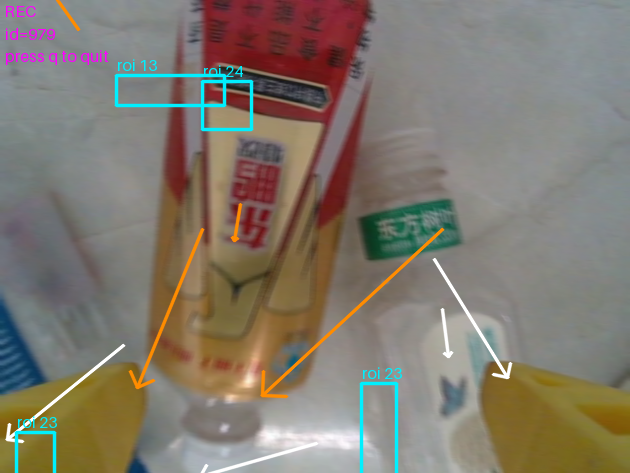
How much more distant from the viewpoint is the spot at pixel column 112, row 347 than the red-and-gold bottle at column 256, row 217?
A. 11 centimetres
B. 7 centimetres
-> B
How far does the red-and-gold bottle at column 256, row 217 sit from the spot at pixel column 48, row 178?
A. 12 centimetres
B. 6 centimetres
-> A
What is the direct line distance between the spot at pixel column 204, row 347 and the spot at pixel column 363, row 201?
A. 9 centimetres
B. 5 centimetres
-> A
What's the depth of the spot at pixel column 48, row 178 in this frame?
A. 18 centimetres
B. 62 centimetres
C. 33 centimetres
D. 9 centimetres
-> A
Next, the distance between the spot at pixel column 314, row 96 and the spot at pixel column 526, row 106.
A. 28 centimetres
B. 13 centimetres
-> B
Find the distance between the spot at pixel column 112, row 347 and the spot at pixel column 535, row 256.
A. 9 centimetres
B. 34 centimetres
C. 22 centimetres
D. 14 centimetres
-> C
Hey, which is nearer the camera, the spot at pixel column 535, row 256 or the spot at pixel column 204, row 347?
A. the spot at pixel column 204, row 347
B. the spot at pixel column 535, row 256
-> A
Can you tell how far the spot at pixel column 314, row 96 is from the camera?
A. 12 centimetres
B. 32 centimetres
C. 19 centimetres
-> A
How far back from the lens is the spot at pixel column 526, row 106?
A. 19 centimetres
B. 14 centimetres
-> A
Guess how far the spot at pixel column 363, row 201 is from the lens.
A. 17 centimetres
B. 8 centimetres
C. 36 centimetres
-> A
